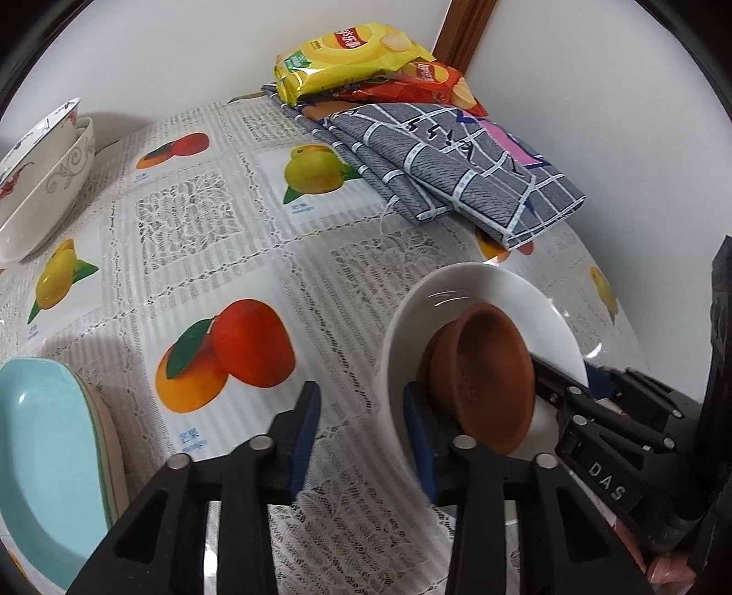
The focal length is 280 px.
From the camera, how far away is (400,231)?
202 mm

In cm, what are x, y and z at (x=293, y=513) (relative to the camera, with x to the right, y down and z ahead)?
(-3.4, 9.9, 11.5)

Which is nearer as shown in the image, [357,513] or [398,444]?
[398,444]

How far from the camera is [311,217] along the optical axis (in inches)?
7.65

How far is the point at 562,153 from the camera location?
12.68 inches

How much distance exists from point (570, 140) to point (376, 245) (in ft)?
1.395

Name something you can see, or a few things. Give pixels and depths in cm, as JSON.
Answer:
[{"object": "folded grey checked cloth", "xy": [458, 170], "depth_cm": 16.7}, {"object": "fruit-print tablecloth", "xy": [256, 256], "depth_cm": 17.1}, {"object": "white bowl", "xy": [485, 293], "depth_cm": 13.8}, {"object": "small brown clay dish", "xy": [485, 366], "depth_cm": 12.8}]

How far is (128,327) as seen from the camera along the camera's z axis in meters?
0.132

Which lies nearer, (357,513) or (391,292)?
(357,513)

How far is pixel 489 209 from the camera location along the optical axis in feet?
0.522

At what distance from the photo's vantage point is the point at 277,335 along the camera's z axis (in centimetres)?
15.3

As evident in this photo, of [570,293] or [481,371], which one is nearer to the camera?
[481,371]

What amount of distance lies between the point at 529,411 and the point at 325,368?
11.0cm

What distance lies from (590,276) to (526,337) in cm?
20.6

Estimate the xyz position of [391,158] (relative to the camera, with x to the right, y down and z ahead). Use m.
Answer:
(0.023, -0.121, 0.187)

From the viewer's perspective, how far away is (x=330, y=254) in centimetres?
18.2

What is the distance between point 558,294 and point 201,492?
0.291 metres

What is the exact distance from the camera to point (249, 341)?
0.148m
